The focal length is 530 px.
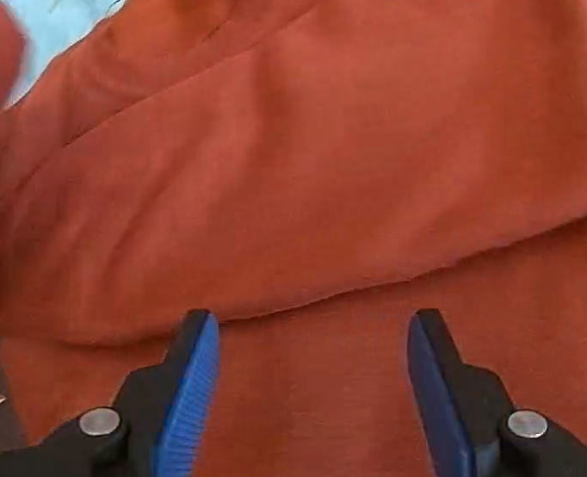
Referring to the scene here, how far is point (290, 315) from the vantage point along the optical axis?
7.47 inches

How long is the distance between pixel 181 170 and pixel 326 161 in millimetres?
92

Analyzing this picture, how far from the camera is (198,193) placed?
0.260 m

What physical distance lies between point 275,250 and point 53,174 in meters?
0.192

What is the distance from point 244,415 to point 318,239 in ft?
0.231

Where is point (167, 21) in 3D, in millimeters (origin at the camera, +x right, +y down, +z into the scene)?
(-81, -137, 310)

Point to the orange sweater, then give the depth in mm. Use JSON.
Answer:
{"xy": [360, 154], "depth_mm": 207}

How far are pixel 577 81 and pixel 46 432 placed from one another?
28.6cm

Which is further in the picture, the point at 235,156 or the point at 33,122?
the point at 33,122

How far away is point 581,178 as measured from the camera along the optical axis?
131 millimetres

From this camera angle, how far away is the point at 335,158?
0.705ft

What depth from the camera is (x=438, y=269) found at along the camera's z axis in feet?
0.527

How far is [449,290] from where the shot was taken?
0.511ft

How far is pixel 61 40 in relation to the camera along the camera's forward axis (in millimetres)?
417

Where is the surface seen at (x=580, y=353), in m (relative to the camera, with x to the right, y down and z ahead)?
(0.075, 0.032, 0.122)

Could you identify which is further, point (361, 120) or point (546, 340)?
point (361, 120)

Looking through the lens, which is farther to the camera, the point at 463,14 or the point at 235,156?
the point at 235,156

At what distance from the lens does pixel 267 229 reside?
22.1cm
